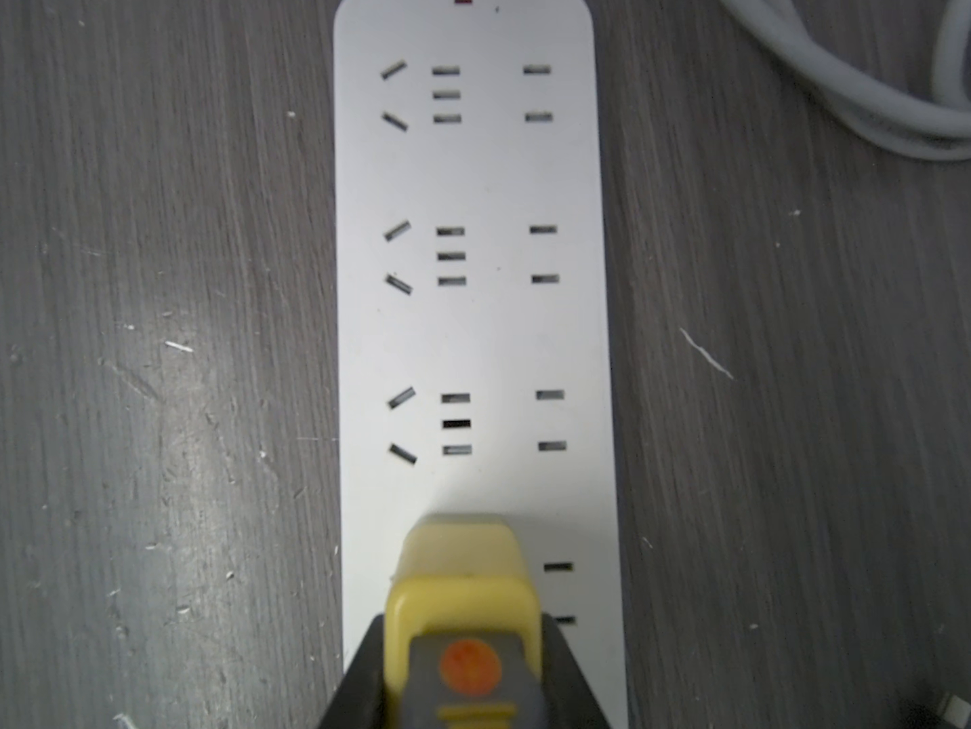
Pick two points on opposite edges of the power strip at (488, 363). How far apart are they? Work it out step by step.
Actual size ≈ 7.2 cm
Edge pixels: (339, 369), (608, 359)
Apparent size = √((608 − 339)² + (369 − 359)²) = 269 px
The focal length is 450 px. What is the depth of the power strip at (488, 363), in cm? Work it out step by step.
Depth = focal length × actual size / apparent size = 450 × 7.2 / 269 = 12.0 cm
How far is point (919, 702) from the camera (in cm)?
13.9
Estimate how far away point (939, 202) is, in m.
0.15
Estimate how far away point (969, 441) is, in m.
0.14
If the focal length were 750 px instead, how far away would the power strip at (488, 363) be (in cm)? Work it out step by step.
Depth = focal length × actual size / apparent size = 750 × 7.2 / 269 = 20.1 cm
